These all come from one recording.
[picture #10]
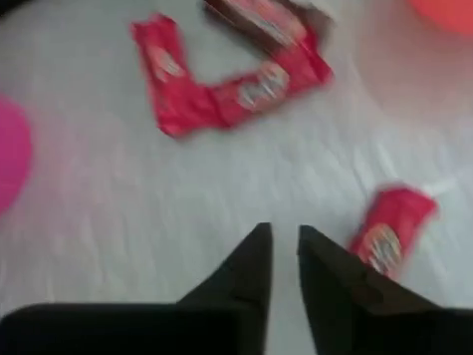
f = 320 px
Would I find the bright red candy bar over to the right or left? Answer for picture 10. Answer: Right.
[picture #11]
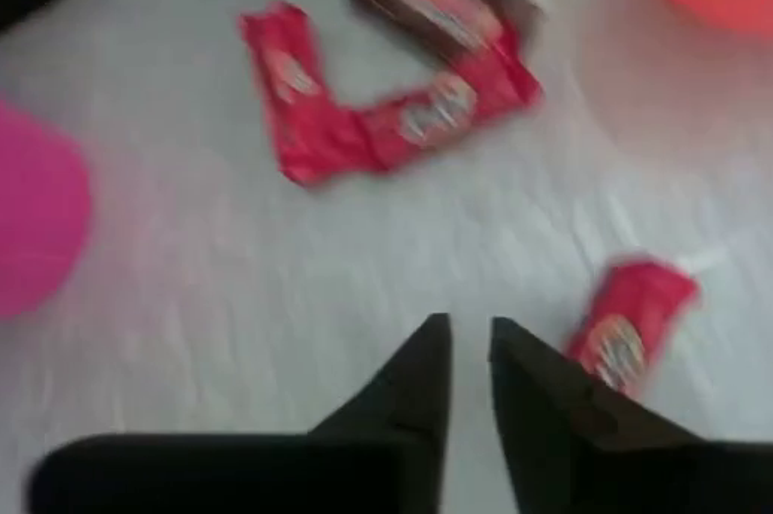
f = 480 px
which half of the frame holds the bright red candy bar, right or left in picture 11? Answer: Right.
